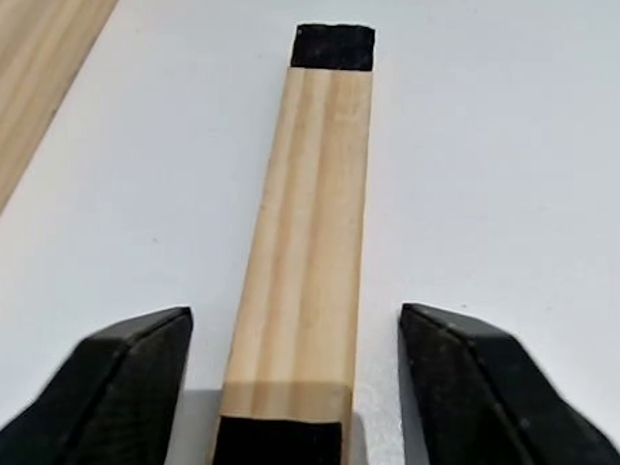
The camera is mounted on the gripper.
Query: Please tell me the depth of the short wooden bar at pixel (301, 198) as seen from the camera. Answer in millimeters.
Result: ~105 mm
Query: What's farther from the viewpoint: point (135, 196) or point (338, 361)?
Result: Point (135, 196)
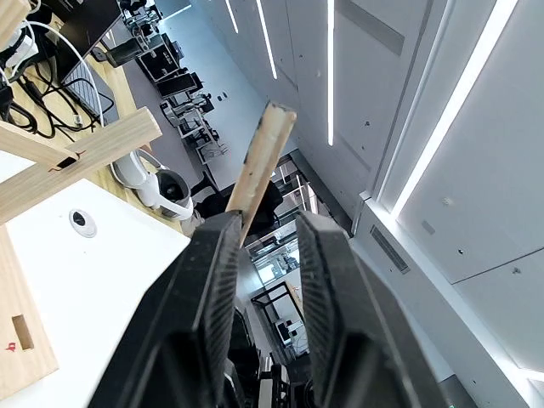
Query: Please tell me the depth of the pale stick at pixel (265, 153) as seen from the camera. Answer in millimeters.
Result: ~109 mm
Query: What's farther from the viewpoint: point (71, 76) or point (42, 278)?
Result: Point (71, 76)
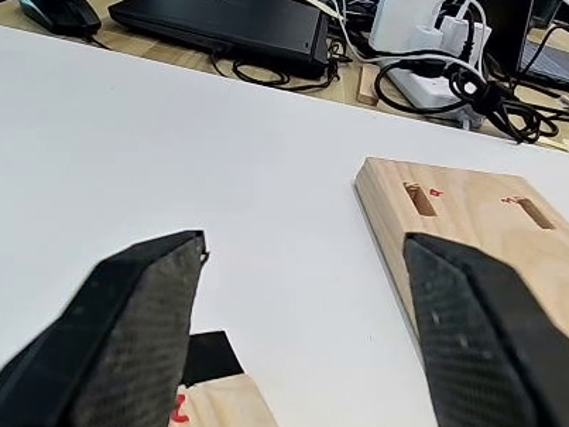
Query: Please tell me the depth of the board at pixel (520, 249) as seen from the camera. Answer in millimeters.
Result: ~254 mm
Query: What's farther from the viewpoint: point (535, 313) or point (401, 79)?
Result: Point (401, 79)
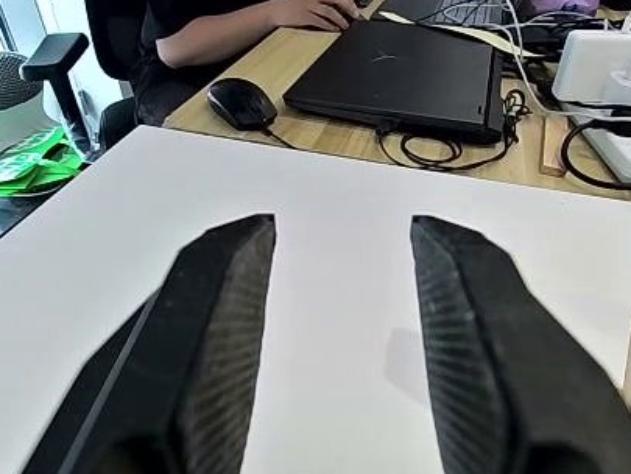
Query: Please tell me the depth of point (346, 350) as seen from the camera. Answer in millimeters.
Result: ~311 mm
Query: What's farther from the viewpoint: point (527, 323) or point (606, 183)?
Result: Point (606, 183)
